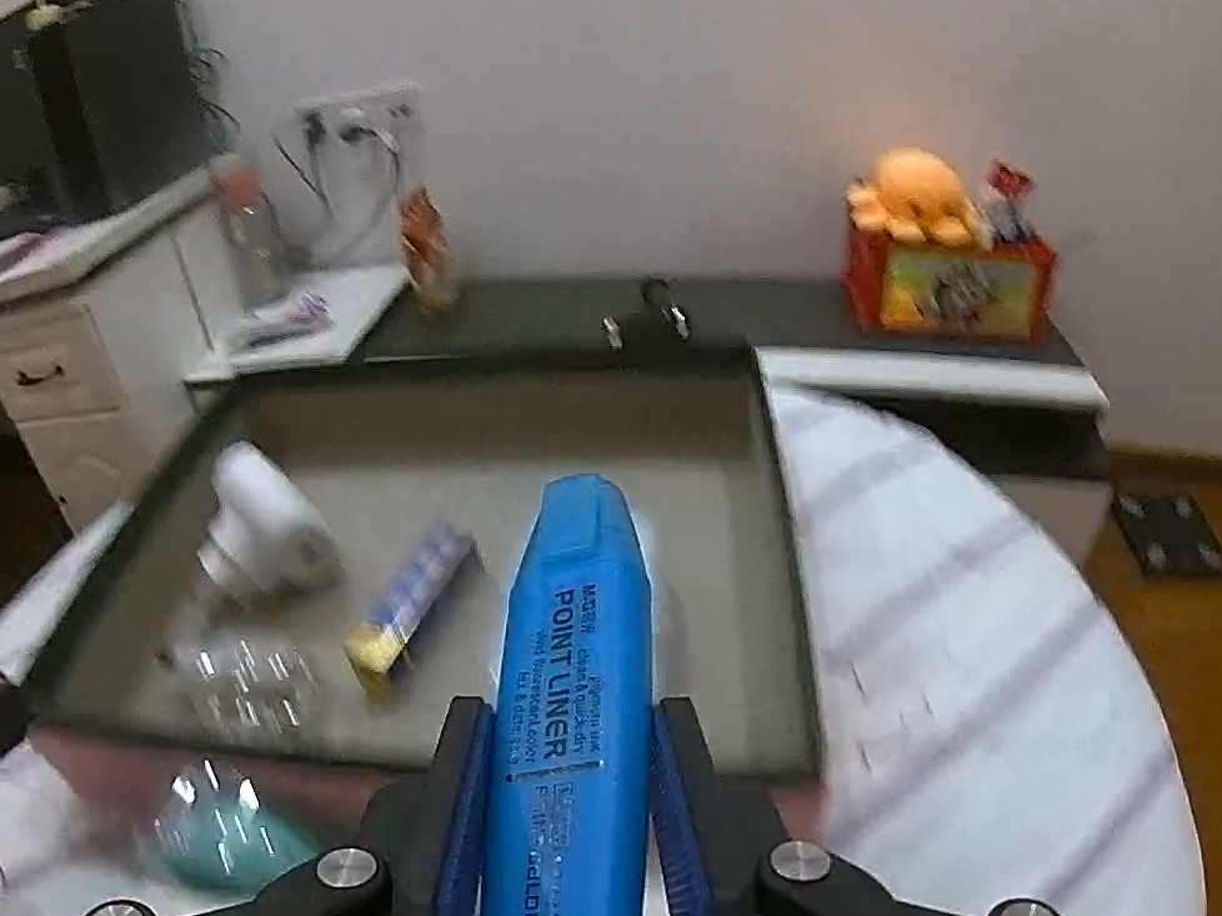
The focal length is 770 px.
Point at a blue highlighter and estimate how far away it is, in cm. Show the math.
Position in the image: (569, 737)
Opposite edges: (493, 728), (652, 740)
Span in the image = sqrt((652 - 493)**2 + (740 - 728)**2) = 159 px
Real span ~ 2.3 cm
Depth = focal length * real span / span in the image = 770 * 2.3 / 159 = 11.1 cm
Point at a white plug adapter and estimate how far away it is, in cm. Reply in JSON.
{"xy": [263, 525], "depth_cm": 30.4}
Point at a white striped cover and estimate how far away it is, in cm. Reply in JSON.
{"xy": [981, 675], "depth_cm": 26.1}
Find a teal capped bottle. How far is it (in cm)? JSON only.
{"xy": [219, 831], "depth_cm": 20.0}
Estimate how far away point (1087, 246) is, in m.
1.120
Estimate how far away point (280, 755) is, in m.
0.210
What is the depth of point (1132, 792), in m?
0.209
